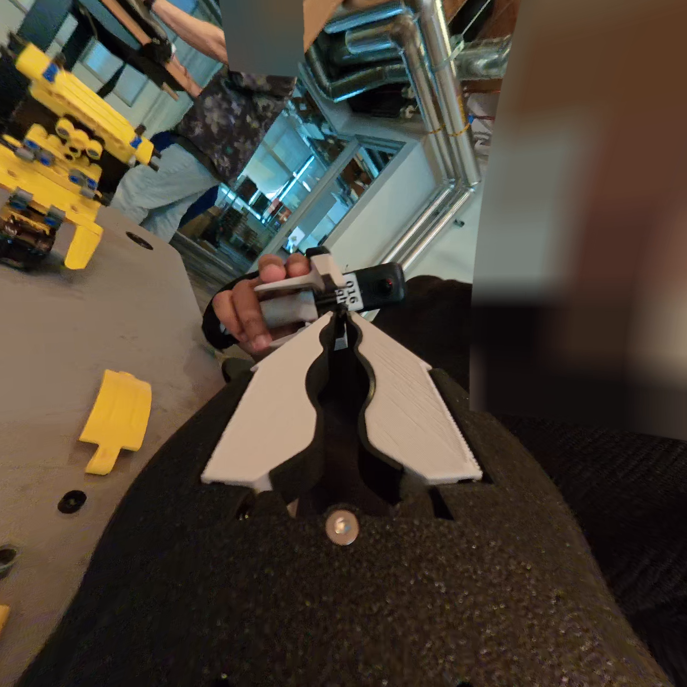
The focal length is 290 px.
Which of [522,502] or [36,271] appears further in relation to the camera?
[36,271]

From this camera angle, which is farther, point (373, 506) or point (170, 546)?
point (373, 506)

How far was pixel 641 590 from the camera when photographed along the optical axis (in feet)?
0.590

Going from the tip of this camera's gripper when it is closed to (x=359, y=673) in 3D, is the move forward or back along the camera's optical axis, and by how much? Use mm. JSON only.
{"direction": "back", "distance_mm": 115}

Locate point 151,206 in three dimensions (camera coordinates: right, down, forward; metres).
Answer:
(-0.986, -0.703, 1.480)

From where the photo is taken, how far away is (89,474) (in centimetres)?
12.7

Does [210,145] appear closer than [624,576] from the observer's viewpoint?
No

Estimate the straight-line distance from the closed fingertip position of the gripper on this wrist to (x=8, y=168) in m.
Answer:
0.242

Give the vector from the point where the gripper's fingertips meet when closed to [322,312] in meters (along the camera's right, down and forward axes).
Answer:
(-0.018, -0.012, 0.095)

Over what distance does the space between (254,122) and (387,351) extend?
182.1cm

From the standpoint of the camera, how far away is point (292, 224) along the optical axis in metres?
3.799

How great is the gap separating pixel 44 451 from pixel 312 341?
12.4 cm

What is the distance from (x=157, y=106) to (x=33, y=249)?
689.5 cm

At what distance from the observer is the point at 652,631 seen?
17.4 cm

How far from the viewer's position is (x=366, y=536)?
0.166ft

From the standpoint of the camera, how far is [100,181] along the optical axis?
23.8 cm

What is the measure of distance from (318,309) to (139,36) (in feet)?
4.819

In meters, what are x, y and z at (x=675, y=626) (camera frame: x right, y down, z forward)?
(0.197, 0.168, 0.171)

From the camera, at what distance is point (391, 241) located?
3.301 meters

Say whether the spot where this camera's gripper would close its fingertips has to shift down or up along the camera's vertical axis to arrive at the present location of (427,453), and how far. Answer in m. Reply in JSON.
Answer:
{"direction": "down", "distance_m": 0.041}

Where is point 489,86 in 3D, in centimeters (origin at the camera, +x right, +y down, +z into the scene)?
(117.2, -207.0, 231.7)

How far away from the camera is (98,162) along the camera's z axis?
0.224 m

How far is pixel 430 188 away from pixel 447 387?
3.663 m

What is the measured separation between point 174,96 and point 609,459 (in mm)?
1773

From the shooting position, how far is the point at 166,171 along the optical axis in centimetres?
140.8

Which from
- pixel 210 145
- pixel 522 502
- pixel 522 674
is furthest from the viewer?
pixel 210 145

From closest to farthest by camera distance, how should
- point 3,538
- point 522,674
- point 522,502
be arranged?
point 522,674
point 522,502
point 3,538
